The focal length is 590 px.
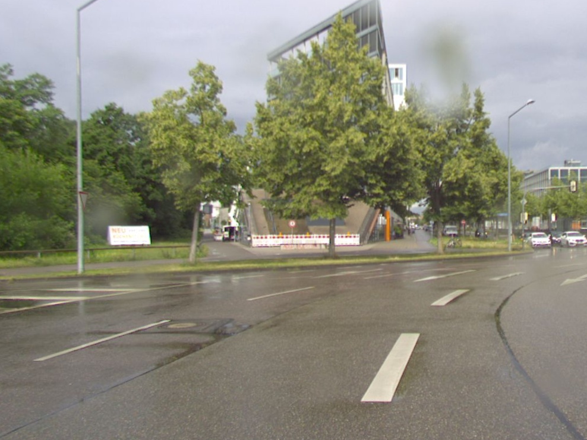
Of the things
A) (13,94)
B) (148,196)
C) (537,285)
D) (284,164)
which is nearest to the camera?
(537,285)

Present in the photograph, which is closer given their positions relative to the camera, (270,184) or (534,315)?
(534,315)

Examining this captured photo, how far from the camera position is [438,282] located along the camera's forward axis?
15.8m

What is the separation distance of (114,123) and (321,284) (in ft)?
236

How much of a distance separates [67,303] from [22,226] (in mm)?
23555

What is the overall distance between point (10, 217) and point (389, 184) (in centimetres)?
2340

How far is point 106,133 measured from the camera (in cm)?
8140

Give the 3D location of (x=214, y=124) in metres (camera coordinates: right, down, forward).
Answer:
(-3.47, -4.20, 27.78)

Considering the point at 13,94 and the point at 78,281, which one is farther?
the point at 13,94

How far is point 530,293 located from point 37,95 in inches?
2248

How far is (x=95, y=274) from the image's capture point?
25.8 m

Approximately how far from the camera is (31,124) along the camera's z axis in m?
52.2

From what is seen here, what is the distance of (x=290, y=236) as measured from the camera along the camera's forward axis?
58.6 metres

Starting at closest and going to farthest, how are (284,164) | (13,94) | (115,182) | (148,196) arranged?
(284,164)
(13,94)
(115,182)
(148,196)

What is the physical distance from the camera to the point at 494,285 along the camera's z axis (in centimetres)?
1477

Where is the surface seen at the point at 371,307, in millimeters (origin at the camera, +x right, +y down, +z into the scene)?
(1437, 1563, 10804)

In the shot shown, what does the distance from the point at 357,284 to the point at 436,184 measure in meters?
23.9

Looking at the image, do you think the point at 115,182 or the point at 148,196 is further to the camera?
the point at 148,196

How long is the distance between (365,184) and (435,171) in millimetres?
5512

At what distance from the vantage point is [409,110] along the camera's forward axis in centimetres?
3824

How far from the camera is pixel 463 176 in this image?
3525cm

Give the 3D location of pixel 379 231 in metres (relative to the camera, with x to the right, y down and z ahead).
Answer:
(10.84, 1.35, 72.87)

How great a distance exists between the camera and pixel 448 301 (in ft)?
37.2
